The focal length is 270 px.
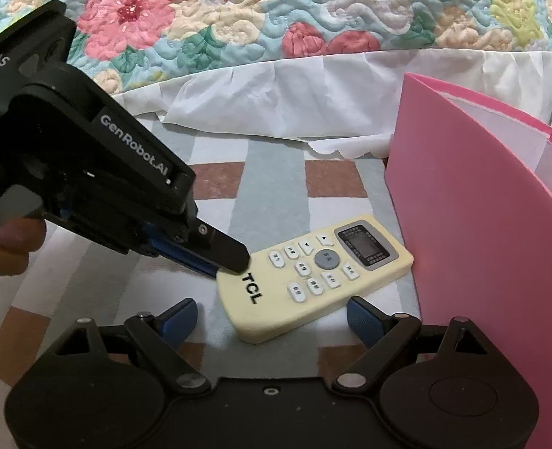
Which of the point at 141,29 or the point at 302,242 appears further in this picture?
the point at 141,29

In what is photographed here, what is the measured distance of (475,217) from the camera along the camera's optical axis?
99 millimetres

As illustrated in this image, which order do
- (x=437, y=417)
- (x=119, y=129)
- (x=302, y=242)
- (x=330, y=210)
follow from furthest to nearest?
1. (x=330, y=210)
2. (x=302, y=242)
3. (x=119, y=129)
4. (x=437, y=417)

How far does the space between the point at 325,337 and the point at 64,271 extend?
0.727 ft

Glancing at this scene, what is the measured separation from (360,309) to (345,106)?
229mm

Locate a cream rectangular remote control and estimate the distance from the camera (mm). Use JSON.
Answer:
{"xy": [310, 279], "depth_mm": 155}

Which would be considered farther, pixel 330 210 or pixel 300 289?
pixel 330 210

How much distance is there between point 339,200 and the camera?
0.238 m

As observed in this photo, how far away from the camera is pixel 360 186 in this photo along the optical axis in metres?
0.255

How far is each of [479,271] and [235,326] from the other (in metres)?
0.124

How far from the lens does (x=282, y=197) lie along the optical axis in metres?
0.245

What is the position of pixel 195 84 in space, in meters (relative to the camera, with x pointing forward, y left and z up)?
(0.287, 0.095, 0.169)

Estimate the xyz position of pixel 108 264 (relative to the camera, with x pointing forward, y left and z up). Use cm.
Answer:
(19.2, 13.7, -3.1)

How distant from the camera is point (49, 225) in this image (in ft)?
0.779

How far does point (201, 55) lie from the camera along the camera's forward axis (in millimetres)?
271

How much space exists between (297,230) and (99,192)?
0.149 m

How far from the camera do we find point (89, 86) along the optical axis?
0.066 m

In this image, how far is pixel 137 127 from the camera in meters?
0.083
